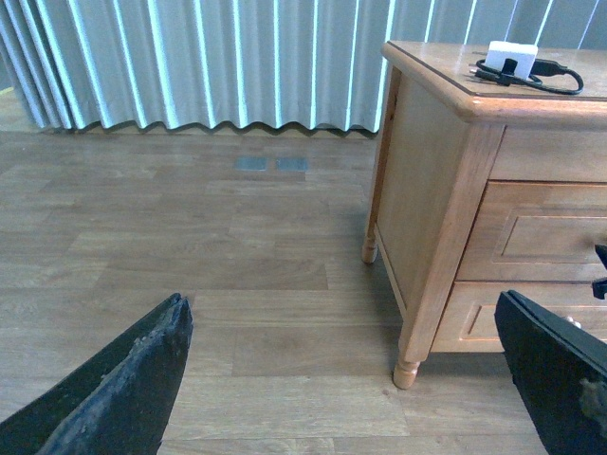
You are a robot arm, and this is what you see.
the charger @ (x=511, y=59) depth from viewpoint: 15.4 in
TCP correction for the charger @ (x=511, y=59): 8.2 in to the right and 1.1 in up
